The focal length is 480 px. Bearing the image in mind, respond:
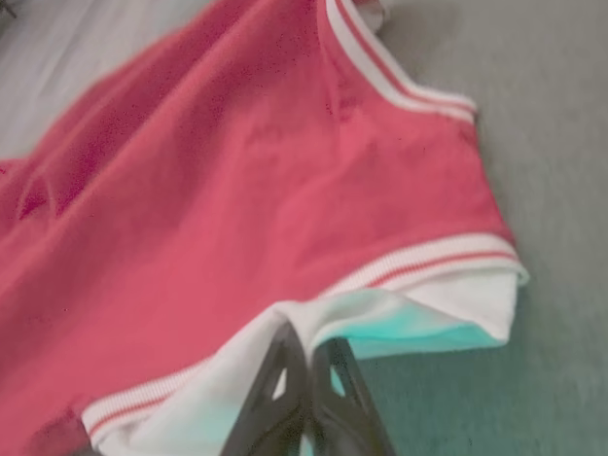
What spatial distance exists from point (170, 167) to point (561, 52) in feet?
0.579

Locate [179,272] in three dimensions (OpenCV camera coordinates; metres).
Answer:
(-0.056, 0.020, 0.213)

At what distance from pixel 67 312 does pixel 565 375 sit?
0.212 metres

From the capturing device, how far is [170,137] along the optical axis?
23.4 cm

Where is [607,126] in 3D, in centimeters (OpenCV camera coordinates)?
(10.7, -3.5, 17.4)

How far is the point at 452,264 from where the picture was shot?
5.90 inches

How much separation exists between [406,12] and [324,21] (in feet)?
0.240

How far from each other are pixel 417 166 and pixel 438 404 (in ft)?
0.288

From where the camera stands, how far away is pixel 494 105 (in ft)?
0.667

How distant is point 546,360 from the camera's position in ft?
0.447

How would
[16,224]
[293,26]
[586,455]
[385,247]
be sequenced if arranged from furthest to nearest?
[16,224]
[293,26]
[385,247]
[586,455]

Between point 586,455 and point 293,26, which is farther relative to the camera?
point 293,26

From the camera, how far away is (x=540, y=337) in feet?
0.461

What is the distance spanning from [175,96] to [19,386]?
158 mm

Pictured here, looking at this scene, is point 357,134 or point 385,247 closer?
point 385,247

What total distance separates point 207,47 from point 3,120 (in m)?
1.965

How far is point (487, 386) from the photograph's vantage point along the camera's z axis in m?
0.138

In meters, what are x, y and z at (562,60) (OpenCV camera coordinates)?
(0.105, -0.067, 0.203)

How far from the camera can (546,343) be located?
0.139 metres

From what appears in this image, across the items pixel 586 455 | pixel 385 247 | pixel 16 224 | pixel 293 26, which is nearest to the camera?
pixel 586 455

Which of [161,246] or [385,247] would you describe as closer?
[385,247]

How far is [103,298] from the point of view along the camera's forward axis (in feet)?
0.741

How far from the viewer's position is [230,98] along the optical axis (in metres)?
0.239
